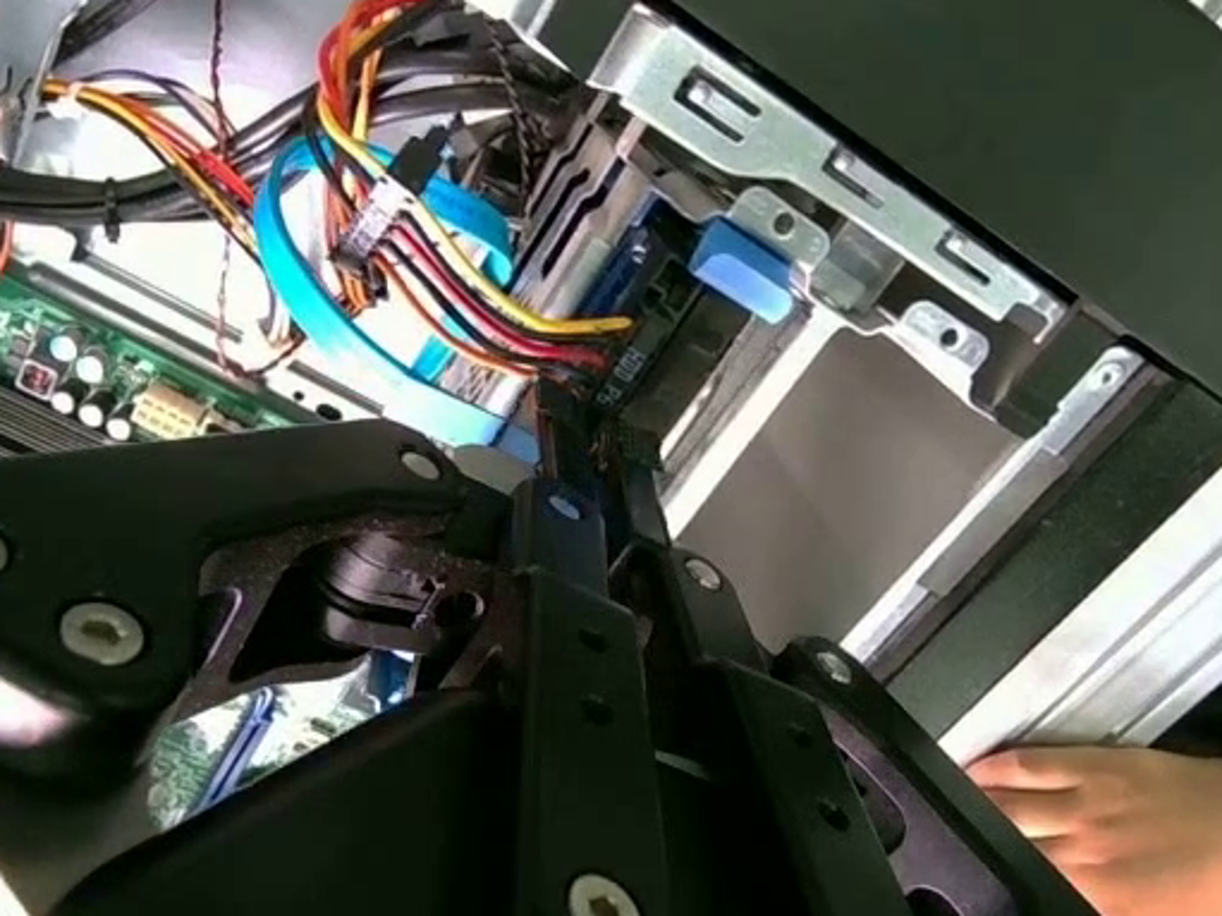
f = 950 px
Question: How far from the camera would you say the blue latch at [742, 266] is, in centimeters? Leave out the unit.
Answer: 14.9

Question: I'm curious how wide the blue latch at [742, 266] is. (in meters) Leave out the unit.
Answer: 0.010

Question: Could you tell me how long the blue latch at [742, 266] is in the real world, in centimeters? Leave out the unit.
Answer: 1.8

